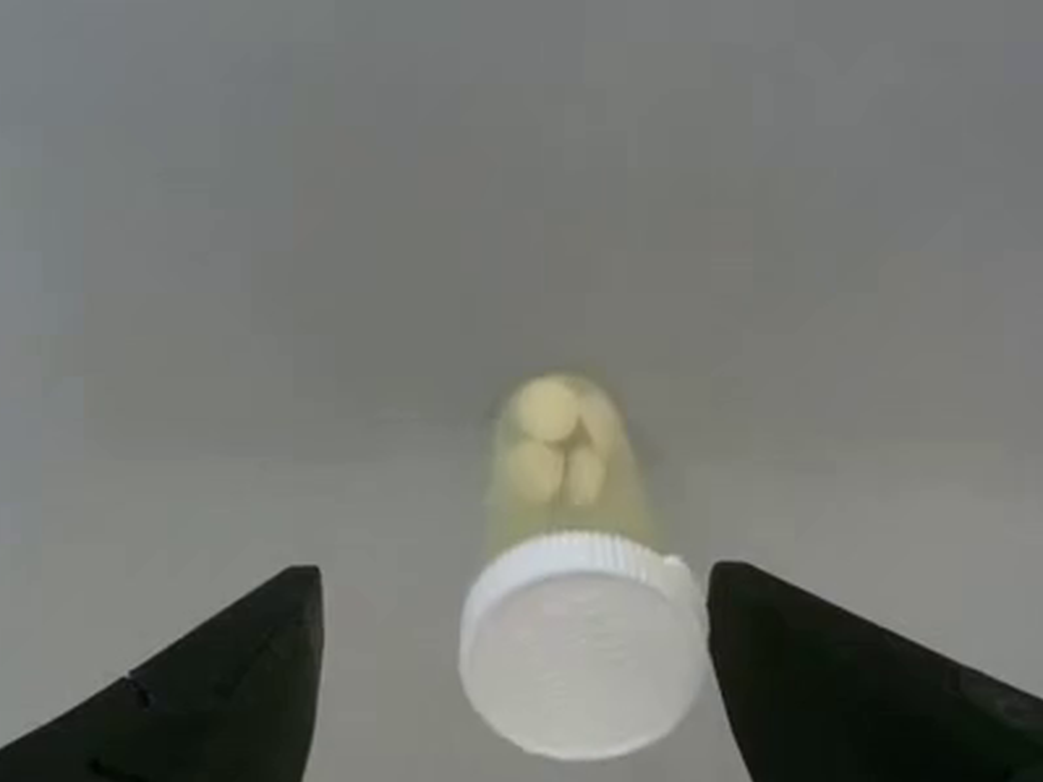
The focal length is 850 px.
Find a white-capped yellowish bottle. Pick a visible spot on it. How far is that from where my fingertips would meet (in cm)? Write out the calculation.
Where the fingertips would meet: at (537, 609), depth ≈ 10.9 cm
White-capped yellowish bottle: at (584, 605), depth ≈ 8.7 cm
Ahead = object depth − fingertip depth = 8.7 − 10.9 = -2.2 cm
Right of the fingertips ≈ 0.3 cm
Down from the fingertips ≈ -0.4 cm
Total distance = √(ahead² + right² + down²) = √((-2.2)² + 0.3² + (-0.4)²) = 2.3 cm
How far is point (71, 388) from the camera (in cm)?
14.4
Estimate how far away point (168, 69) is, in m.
0.12
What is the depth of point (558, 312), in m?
0.13
